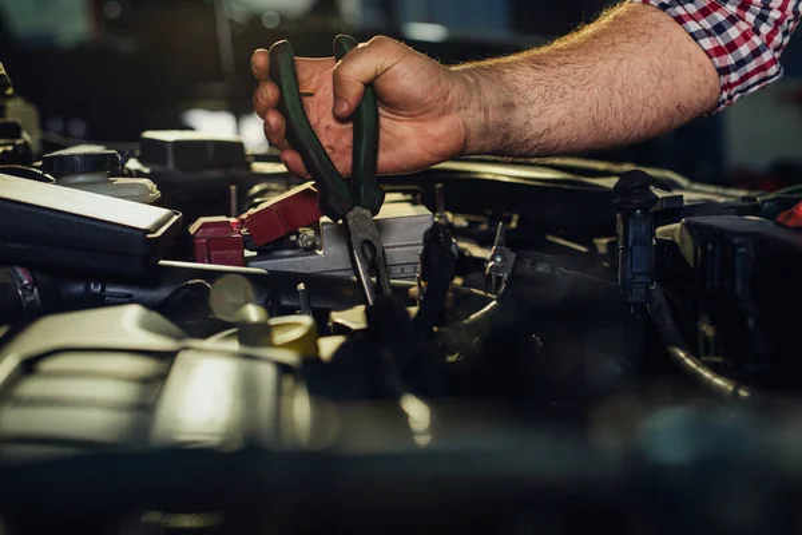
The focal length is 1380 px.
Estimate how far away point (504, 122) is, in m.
1.229
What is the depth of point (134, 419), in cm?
74.8
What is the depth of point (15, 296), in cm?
95.6
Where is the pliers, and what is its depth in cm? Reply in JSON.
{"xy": [326, 171], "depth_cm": 103.2}
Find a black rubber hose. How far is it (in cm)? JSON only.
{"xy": [689, 356], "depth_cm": 92.9}
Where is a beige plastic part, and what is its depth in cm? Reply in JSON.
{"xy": [114, 186], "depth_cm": 110.7}
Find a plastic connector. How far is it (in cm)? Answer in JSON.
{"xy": [218, 241], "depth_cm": 109.8}
